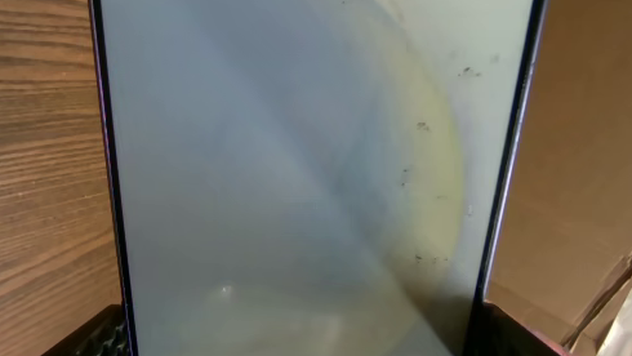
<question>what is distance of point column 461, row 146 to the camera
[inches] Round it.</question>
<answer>3 inches.</answer>
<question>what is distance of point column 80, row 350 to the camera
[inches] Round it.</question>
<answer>3 inches.</answer>
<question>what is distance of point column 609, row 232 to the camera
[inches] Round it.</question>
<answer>30 inches.</answer>
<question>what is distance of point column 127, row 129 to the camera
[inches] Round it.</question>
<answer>3 inches.</answer>
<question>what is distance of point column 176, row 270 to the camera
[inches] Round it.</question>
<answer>3 inches.</answer>
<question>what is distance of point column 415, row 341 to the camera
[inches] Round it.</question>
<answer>4 inches.</answer>
